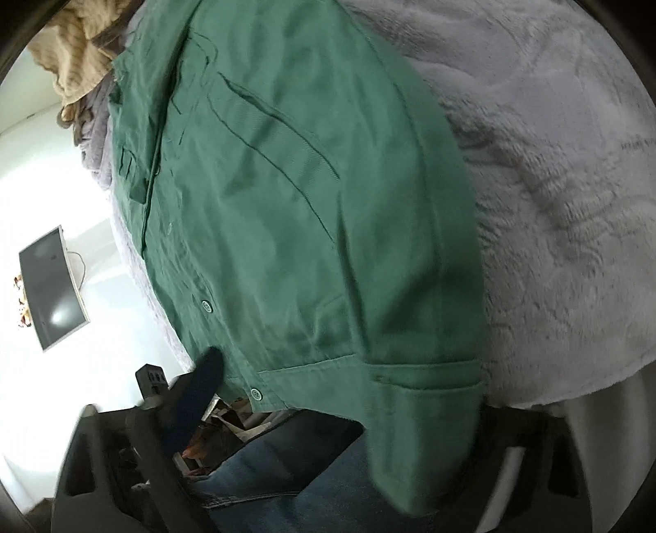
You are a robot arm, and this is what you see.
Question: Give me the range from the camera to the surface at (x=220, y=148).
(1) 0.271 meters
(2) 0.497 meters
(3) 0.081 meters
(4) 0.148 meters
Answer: 4

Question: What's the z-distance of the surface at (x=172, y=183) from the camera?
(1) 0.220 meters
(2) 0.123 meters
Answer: 1

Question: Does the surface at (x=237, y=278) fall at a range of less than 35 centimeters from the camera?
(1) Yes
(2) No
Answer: 1

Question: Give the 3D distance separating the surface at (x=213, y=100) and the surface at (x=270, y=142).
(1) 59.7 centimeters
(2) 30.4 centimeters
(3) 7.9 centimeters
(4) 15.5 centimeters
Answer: 3

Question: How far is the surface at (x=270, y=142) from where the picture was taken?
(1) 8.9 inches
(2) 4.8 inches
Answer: 2

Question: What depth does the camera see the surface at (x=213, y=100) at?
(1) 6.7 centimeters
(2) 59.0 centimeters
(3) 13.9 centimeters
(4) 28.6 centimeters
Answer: 3

